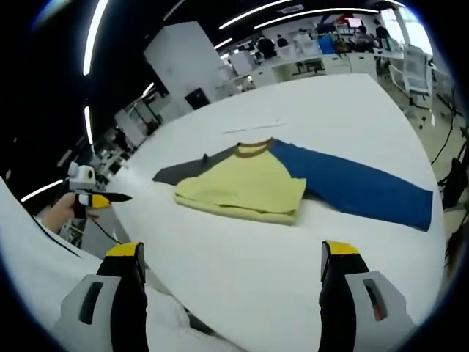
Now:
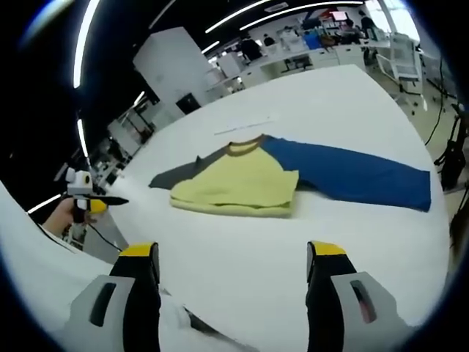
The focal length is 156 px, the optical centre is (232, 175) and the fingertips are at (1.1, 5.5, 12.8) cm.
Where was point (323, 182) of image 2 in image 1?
[329, 192]
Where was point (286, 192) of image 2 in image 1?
[293, 200]
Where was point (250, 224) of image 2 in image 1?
[254, 229]
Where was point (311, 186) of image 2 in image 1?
[317, 196]
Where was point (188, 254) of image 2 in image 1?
[190, 253]
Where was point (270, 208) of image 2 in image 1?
[274, 214]
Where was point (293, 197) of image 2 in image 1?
[299, 206]
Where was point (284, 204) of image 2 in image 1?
[289, 212]
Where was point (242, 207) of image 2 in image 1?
[247, 210]
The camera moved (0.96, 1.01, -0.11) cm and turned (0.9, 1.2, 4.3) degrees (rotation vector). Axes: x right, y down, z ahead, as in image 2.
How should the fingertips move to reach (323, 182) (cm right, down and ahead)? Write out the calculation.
In image 1: (329, 192)
Lens distortion: too large to triangulate
Estimated depth ~ 24.6 cm
Right of the camera ~ 16.4 cm
Down from the camera ~ 1.1 cm
Offset = (right, down, depth) - fingertips = (16.4, 1.1, 24.6) - (1.1, 5.5, 12.8) = (15.3, -4.4, 11.8) cm
If I closed now, would that point be between the fingertips? no
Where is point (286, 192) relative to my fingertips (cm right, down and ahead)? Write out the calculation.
In image 1: (293, 200)
Lens distortion: small
With the camera's turn undone = (293, 200) rotated by (-0.9, -1.2, -4.3) degrees = (291, 198)
Shift in y = 198 - 192 = 6 px, too small to triangulate
Estimated depth ~ 25.8 cm
Right of the camera ~ 9.5 cm
Down from the camera ~ 2.9 cm
Offset = (right, down, depth) - fingertips = (9.5, 2.9, 25.8) - (1.1, 5.5, 12.8) = (8.4, -2.6, 13.0) cm
If I closed now, would that point be between the fingertips? no
